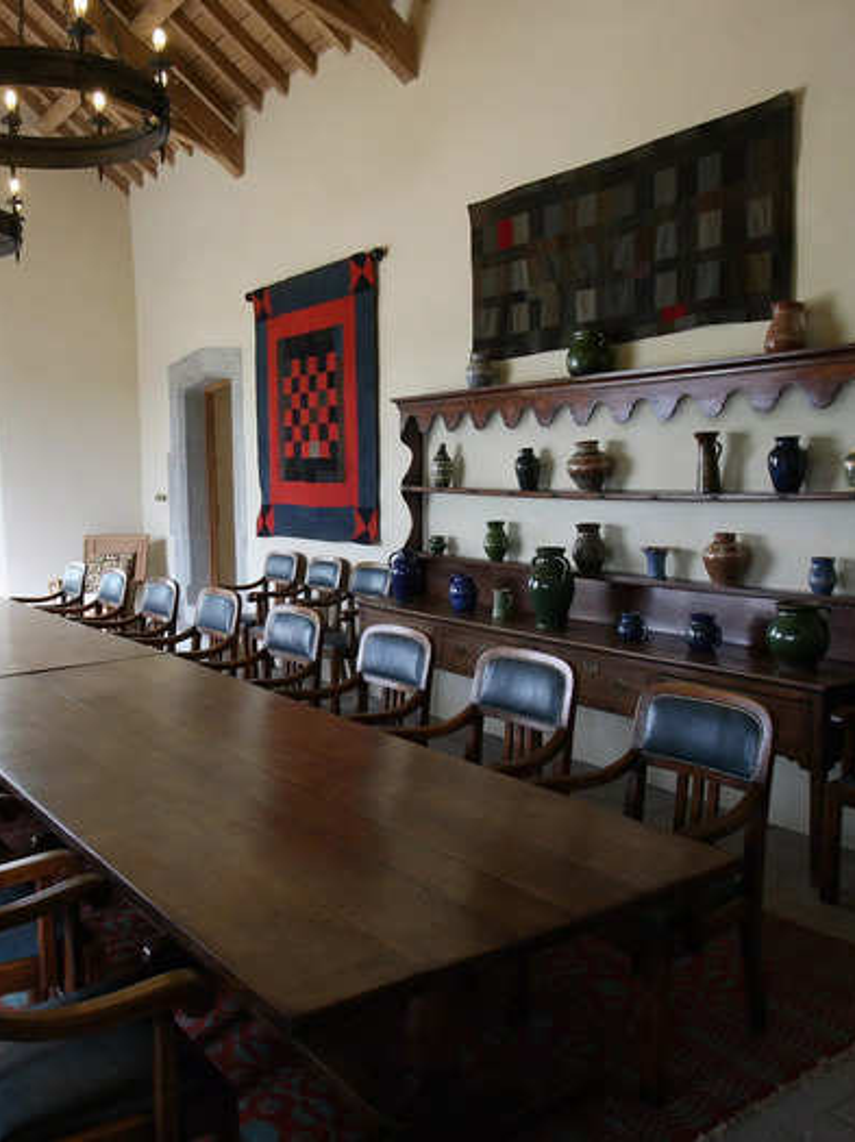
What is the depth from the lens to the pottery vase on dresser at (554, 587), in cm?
408.6
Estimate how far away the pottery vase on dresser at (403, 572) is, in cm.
509.0
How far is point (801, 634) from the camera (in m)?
3.193
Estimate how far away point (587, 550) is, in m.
4.191
